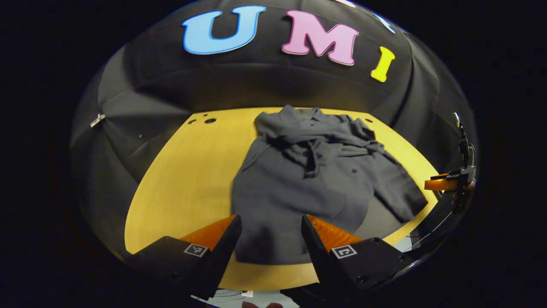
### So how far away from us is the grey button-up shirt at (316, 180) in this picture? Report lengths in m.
0.273

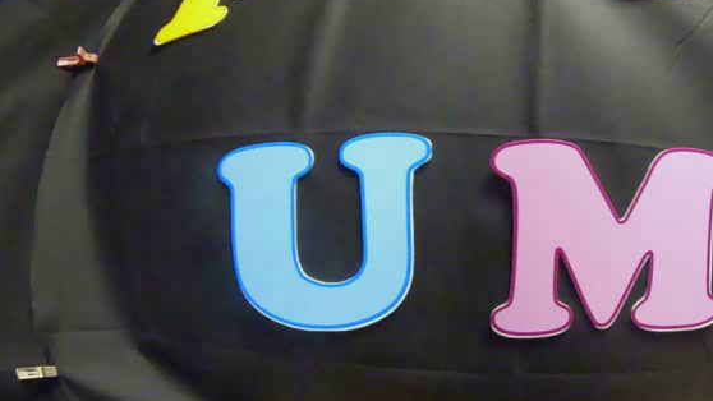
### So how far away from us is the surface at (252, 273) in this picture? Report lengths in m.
0.625

